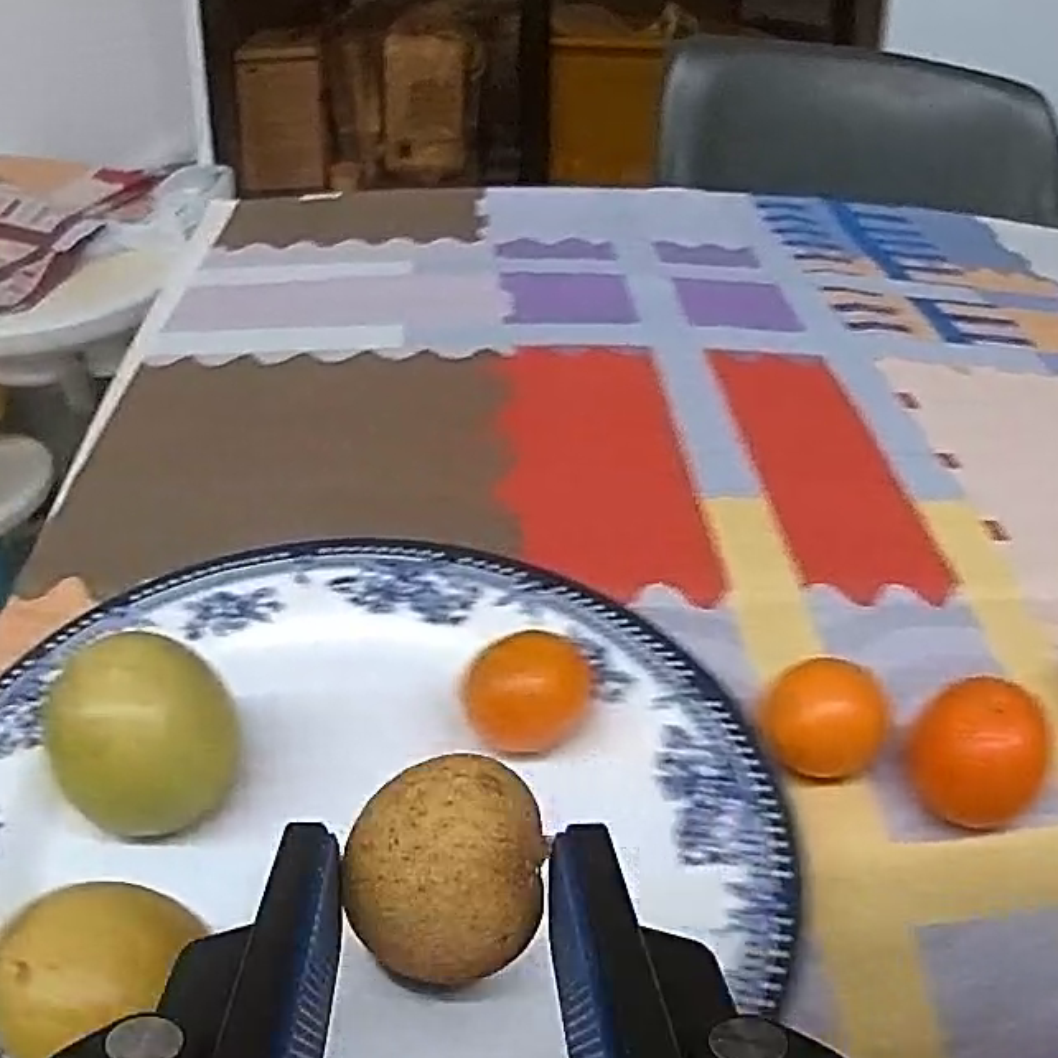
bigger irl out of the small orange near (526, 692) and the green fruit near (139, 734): the green fruit
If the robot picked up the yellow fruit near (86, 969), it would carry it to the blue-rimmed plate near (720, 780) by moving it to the right in the frame.
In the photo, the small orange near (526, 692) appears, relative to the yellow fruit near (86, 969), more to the right.
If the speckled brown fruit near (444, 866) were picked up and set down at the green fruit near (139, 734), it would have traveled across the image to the left.
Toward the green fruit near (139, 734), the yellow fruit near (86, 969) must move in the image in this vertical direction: up.
